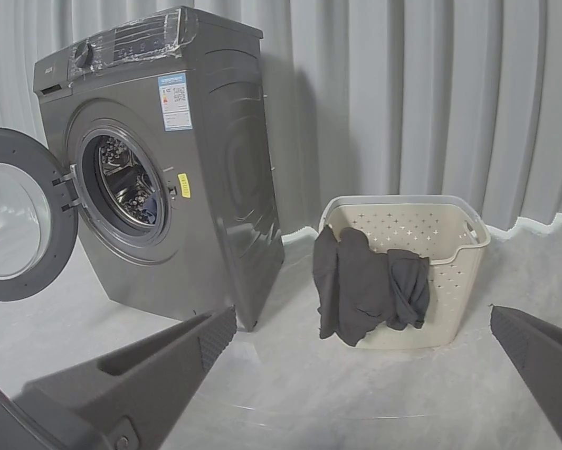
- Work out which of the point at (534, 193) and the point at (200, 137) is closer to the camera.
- The point at (200, 137).
